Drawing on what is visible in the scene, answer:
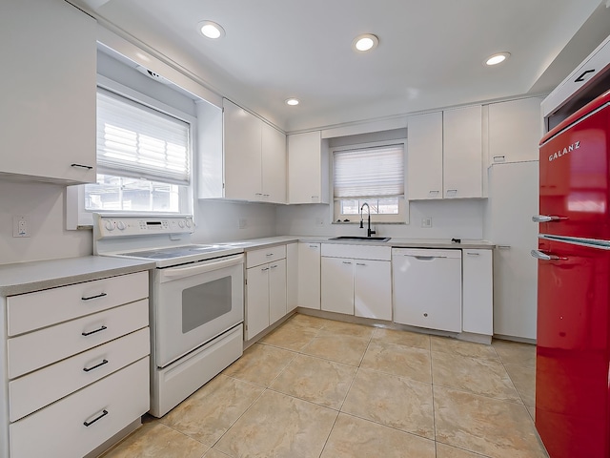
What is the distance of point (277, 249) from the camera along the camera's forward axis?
9.18 ft

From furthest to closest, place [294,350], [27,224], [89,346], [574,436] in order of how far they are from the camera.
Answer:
[294,350], [27,224], [89,346], [574,436]

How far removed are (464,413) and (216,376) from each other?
1662mm

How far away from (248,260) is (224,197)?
0.64 metres

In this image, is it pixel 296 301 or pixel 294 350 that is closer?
pixel 294 350

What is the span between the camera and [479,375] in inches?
77.5

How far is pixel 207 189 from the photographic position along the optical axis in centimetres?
251

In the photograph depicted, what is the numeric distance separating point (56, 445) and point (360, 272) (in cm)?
247

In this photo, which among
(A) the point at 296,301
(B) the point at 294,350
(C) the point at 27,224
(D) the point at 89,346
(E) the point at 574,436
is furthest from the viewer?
(A) the point at 296,301

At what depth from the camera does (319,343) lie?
249 cm

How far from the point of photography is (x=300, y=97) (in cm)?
290

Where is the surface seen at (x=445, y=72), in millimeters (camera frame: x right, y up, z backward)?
(1293, 1434, -2434)

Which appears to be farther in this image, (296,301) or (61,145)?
(296,301)

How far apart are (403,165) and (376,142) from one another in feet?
1.51

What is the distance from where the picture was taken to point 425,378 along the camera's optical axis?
1943 millimetres

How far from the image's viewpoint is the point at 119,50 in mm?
1650

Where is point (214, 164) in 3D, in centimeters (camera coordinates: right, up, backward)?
(-84, 60, -248)

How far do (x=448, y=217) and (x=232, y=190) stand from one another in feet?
7.97

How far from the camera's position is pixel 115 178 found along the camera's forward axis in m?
1.96

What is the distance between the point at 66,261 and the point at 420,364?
253 cm

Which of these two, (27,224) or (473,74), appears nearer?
(27,224)

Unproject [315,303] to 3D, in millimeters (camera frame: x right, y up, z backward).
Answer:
(118, -885, -3131)

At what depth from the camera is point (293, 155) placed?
353 centimetres
